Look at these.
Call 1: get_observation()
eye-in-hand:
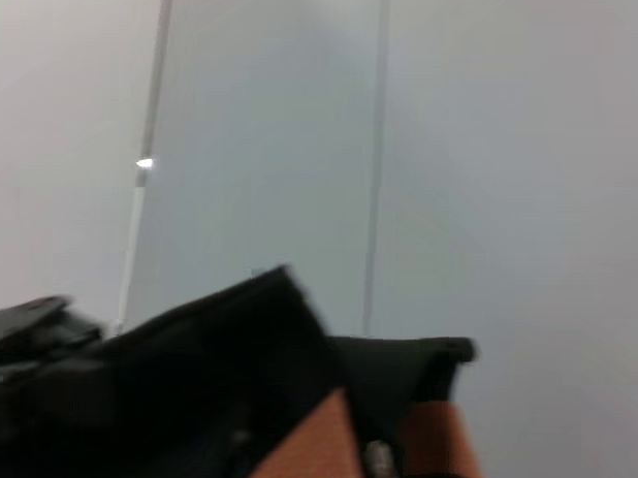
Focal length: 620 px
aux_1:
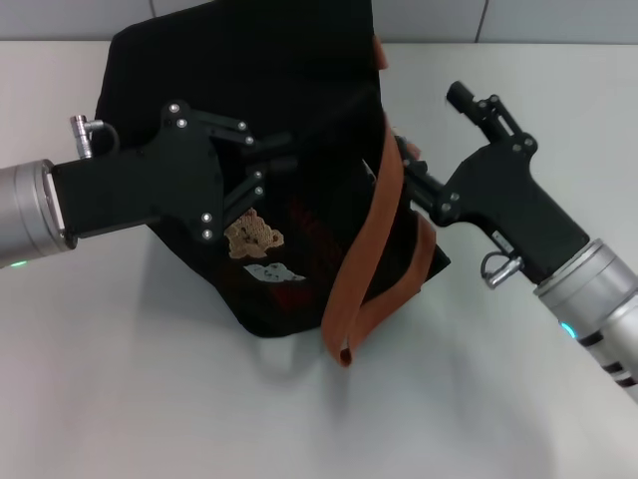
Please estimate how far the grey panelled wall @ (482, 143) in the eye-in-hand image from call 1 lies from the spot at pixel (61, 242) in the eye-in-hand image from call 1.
Approx. 21.3 inches
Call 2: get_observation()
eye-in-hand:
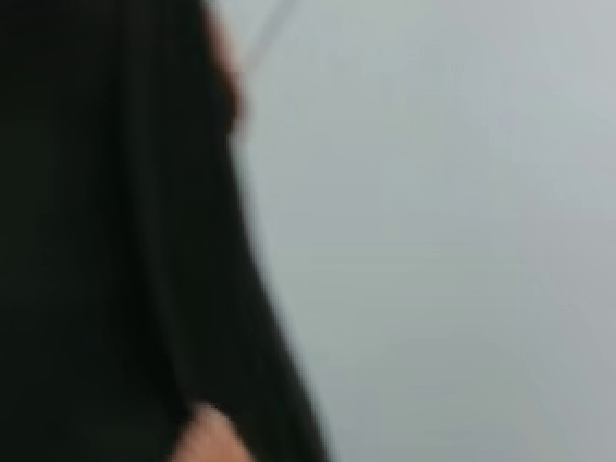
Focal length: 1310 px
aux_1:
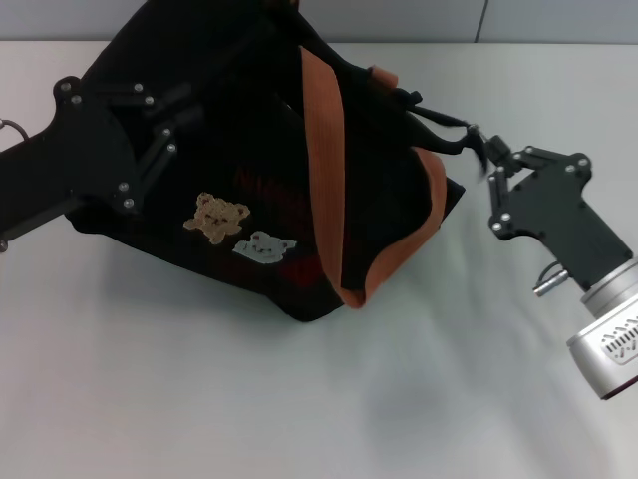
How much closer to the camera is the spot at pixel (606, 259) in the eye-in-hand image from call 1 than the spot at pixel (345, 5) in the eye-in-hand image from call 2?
4.6 inches
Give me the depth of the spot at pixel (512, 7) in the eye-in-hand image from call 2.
Approx. 21.8 inches
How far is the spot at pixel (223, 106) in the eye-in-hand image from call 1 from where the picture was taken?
Approx. 32.8 inches
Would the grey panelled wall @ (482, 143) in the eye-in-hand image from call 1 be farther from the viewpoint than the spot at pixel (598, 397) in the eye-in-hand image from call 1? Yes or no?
Yes
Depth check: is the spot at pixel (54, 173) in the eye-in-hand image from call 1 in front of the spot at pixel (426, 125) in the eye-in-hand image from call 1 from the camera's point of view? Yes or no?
No
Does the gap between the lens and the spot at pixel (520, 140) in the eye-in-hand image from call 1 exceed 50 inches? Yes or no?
No
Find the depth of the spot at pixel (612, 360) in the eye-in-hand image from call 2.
Approx. 18.6 inches
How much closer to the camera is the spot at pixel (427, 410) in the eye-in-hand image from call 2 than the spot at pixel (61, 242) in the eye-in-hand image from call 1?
12.4 inches
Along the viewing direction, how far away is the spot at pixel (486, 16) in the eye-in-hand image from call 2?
Approx. 21.9 inches
